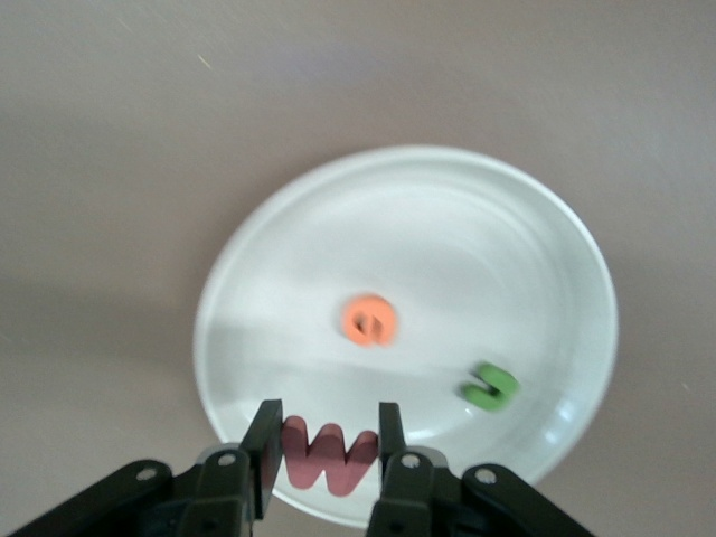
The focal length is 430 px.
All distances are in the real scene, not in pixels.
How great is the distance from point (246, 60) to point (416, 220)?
0.337 feet

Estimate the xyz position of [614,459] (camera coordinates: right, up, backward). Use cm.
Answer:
(15.5, -11.6, -26.2)

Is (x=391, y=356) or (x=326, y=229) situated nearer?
(x=326, y=229)

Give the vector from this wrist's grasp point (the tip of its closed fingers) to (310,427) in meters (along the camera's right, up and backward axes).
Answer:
(-0.017, -0.026, -0.071)

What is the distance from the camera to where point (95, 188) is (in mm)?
197

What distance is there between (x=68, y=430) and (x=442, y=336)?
20.7cm

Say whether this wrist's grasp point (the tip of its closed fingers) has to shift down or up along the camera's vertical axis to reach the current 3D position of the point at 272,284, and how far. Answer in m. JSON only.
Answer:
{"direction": "up", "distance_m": 0.053}

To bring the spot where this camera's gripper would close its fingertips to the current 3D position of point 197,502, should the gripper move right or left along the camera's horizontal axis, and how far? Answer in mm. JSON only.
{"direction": "left", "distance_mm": 26}

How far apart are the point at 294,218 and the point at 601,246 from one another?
157 mm

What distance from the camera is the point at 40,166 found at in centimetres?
19.2

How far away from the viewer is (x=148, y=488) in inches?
4.10

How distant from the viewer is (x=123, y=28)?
17.9 cm

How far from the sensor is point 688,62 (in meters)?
0.198

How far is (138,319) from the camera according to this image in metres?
0.217

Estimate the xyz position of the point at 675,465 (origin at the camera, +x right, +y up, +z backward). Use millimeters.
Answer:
(196, -122, -267)

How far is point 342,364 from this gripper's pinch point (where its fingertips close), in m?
0.063

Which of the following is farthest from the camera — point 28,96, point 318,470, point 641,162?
point 641,162

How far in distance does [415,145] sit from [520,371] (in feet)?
0.434

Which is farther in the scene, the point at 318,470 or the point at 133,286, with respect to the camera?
the point at 133,286

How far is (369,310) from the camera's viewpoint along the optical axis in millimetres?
213

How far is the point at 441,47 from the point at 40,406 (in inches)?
10.59

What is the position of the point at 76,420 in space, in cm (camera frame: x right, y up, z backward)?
(-15.3, -8.1, -23.1)

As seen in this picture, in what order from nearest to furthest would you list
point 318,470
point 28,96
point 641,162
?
point 318,470
point 28,96
point 641,162

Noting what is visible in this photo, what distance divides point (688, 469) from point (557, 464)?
0.282 feet

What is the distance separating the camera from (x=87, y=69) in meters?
0.182

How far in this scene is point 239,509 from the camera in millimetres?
92

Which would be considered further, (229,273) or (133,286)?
(133,286)
